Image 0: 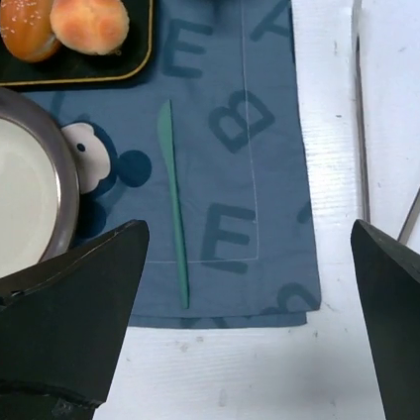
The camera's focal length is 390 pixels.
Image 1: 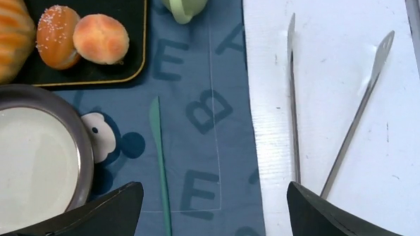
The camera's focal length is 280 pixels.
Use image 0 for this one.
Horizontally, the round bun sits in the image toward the left.
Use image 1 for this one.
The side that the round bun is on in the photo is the left.
